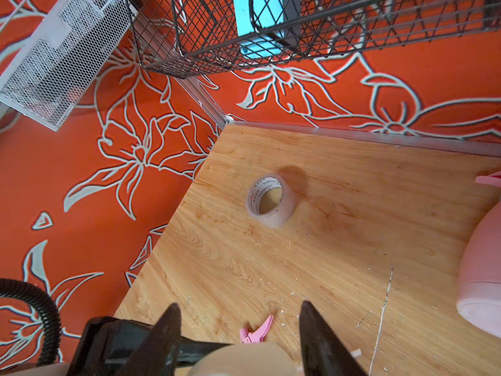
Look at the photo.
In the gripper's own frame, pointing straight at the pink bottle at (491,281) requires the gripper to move down.
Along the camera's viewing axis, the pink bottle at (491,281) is 0.195 metres out.
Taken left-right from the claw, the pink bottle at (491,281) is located 0.223 metres to the right.
